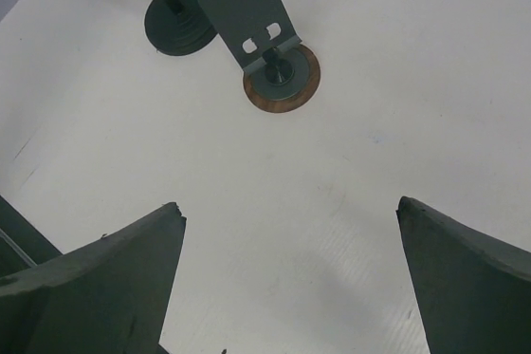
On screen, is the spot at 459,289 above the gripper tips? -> No.
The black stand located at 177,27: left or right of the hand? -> left
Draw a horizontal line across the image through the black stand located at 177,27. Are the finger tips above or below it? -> The finger tips appear below the black stand located at 177,27 in the image.
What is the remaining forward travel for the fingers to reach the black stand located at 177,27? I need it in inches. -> Still 14.2 inches.
